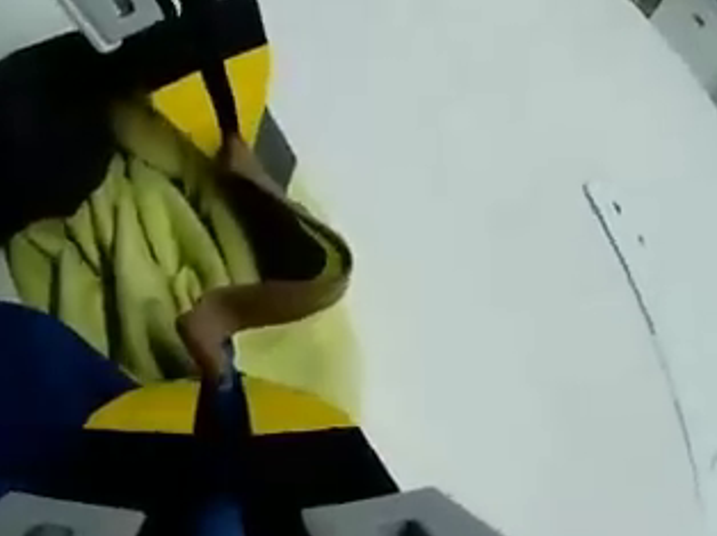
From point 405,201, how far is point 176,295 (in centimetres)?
13.7

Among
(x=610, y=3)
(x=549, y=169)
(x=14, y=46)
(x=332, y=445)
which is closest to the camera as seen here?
(x=332, y=445)

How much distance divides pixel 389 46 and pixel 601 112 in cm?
23.9

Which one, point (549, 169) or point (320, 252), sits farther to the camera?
point (549, 169)

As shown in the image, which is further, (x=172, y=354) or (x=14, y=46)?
(x=14, y=46)

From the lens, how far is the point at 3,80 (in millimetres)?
133

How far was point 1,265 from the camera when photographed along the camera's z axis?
6.40 inches

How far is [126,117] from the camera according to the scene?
175 millimetres

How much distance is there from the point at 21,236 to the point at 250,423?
0.130 meters

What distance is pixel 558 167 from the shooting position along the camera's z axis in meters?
0.340

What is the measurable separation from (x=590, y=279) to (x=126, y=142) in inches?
11.30

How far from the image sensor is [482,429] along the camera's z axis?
222 mm

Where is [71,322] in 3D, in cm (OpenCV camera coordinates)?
(-10.0, 2.4, 15.1)

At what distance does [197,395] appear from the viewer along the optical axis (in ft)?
0.337

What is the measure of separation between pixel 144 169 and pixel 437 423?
0.173 m

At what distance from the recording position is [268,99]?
260 mm

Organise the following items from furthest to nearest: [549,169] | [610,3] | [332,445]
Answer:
[610,3], [549,169], [332,445]

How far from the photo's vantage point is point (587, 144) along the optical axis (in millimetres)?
375

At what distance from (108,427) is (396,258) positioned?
17.9cm

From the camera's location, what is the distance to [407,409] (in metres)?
0.212

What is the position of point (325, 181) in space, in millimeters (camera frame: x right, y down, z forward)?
(-17, -45, 249)

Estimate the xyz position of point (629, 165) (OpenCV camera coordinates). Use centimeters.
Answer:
(25.7, -7.6, 39.1)

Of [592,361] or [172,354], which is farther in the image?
[592,361]
